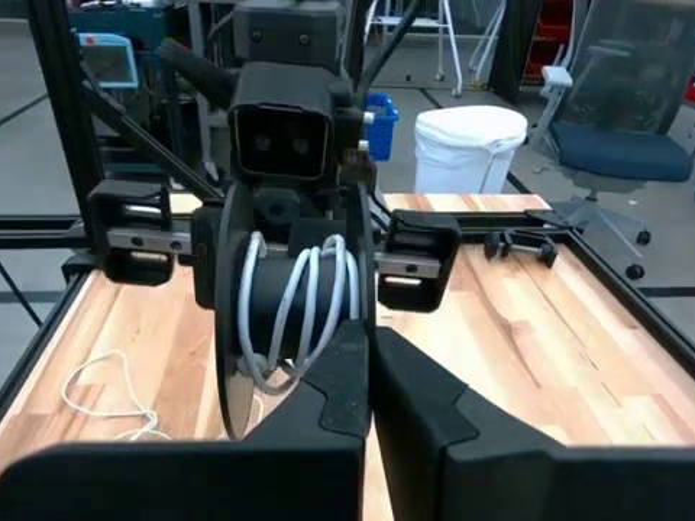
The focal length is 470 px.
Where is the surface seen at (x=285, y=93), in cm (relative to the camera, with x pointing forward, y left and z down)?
(20.9, 2.8, -7.5)

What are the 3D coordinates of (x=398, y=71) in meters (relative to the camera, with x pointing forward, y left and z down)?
(4.706, -0.508, -1.885)

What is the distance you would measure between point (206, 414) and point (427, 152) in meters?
1.522

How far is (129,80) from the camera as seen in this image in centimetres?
209.9

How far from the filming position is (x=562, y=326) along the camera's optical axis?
1.950ft

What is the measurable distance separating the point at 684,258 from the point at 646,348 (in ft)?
6.732

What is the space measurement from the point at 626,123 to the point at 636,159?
356 mm

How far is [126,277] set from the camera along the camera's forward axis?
24.8cm

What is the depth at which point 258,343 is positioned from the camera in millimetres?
126

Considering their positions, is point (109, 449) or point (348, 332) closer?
point (109, 449)

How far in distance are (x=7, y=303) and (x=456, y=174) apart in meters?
1.745

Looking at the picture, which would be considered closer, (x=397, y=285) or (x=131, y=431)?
(x=397, y=285)

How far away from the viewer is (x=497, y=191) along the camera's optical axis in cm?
196.5

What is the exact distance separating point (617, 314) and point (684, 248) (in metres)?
2.109

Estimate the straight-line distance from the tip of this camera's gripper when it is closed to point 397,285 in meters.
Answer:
0.147

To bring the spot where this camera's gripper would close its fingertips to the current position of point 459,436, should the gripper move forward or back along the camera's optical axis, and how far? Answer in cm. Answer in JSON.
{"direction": "back", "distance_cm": 4.9}

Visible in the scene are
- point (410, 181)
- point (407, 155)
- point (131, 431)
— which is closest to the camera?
point (131, 431)

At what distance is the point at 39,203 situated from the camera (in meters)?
2.248

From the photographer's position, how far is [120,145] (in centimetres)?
243.8

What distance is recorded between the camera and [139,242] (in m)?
0.231

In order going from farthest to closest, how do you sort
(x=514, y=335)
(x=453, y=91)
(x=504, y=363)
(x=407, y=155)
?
(x=453, y=91)
(x=407, y=155)
(x=514, y=335)
(x=504, y=363)

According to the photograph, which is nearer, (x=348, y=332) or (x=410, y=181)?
(x=348, y=332)

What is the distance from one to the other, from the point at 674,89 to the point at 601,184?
52.3 centimetres

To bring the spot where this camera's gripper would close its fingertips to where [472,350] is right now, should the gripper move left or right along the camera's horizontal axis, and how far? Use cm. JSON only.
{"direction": "right", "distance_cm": 13.8}

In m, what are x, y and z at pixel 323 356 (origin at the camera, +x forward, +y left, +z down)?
(0.085, 0.004, 0.017)

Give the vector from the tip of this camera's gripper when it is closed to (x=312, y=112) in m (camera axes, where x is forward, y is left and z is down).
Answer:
(0.095, 0.021, -0.084)

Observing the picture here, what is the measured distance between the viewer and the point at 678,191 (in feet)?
9.349
